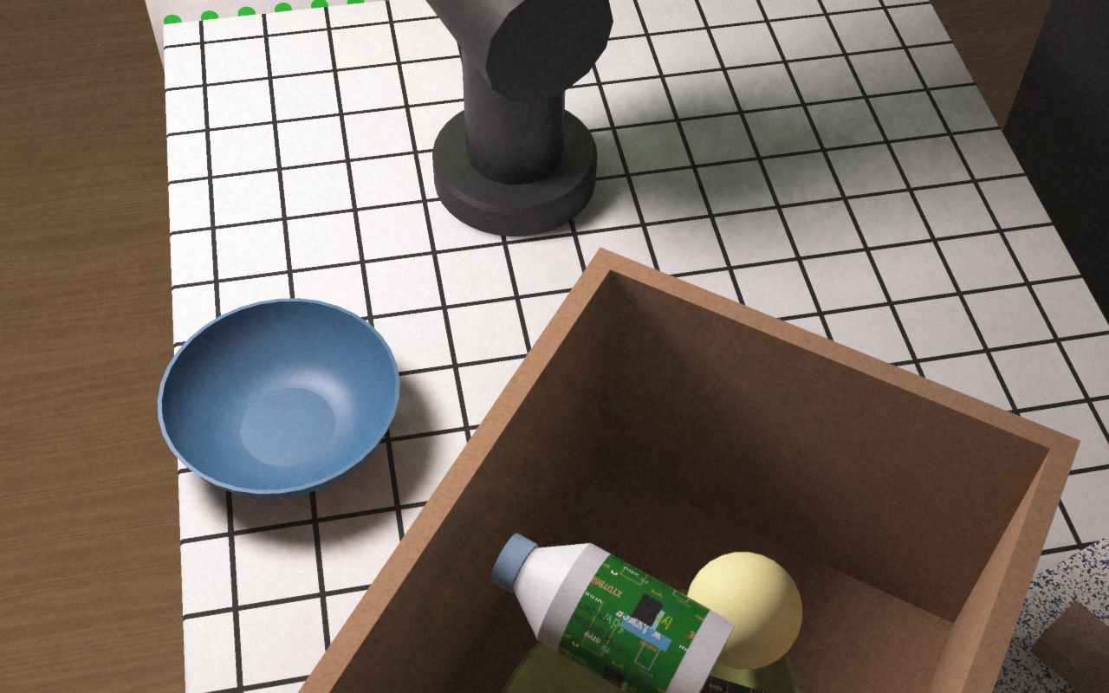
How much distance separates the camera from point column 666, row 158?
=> about 1.212 meters
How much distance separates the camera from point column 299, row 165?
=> about 1.199 meters
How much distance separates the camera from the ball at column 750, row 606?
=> about 0.765 meters
